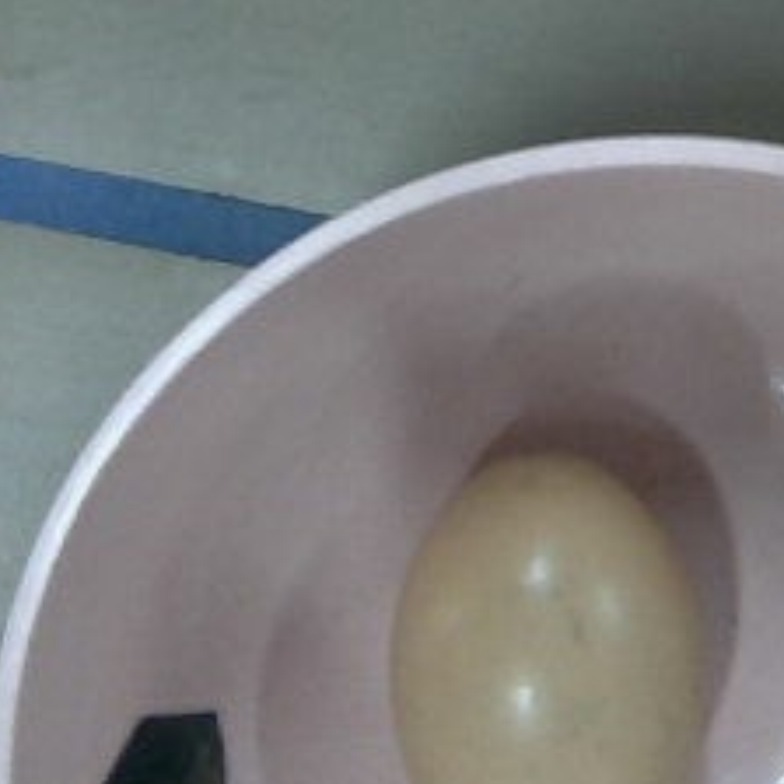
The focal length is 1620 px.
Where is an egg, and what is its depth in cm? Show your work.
Pixel: (547, 610)
Edge pixels: (393, 675), (701, 675)
Size in pixels = 701 - 393 = 308 px
Real size ≈ 4.0 cm
Distance = focal length × real size / size in pixels = 1620 × 4.0 / 308 = 21.0 cm
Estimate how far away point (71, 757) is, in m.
0.189
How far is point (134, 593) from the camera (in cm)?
19.7
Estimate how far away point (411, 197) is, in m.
0.175
